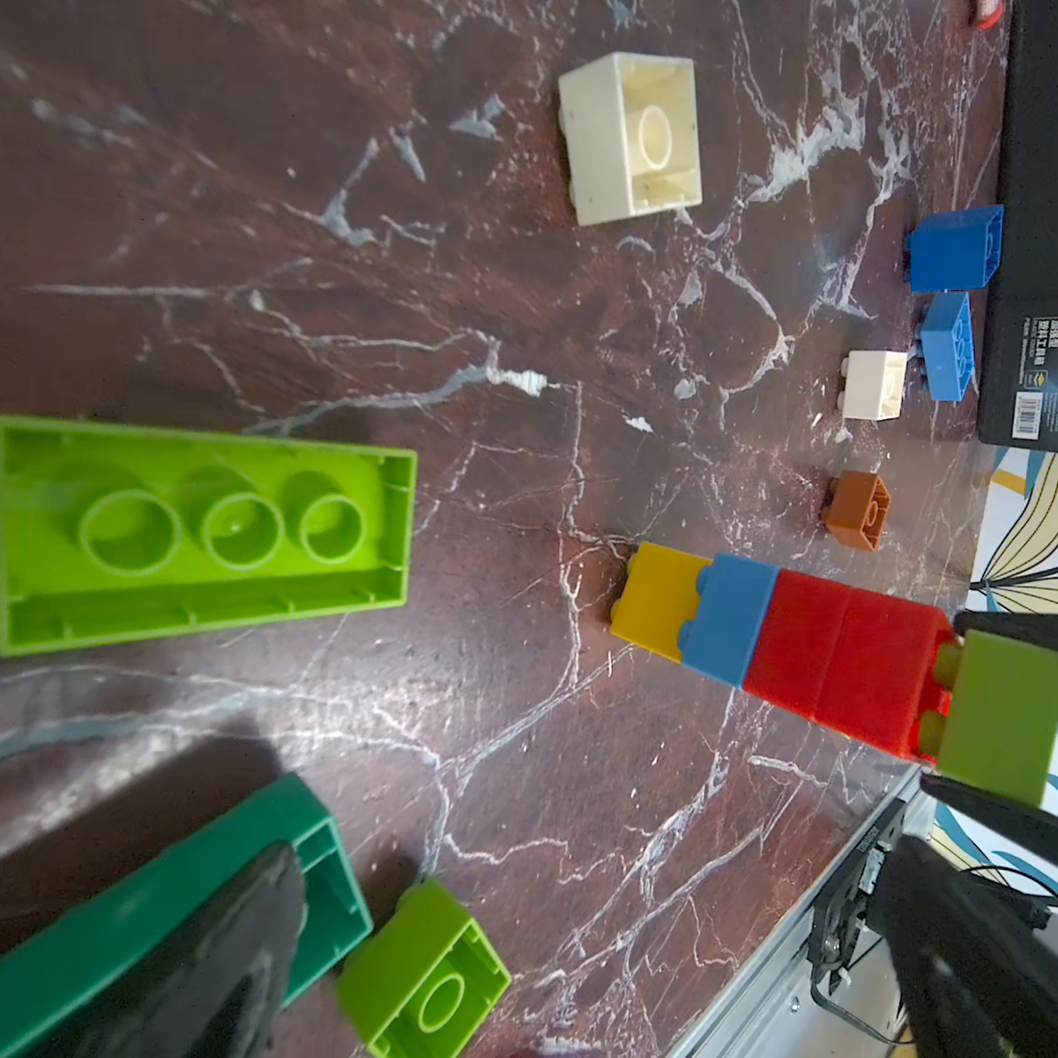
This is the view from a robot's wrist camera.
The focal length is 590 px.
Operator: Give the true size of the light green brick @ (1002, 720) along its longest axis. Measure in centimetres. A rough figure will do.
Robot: I'd guess 3 centimetres.
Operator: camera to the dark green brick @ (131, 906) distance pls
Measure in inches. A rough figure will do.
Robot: About 4 inches.
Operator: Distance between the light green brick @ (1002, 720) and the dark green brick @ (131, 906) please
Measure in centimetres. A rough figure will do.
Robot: Around 17 centimetres.
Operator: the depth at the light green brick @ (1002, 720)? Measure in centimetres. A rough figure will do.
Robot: The camera is 13 centimetres from the light green brick @ (1002, 720).
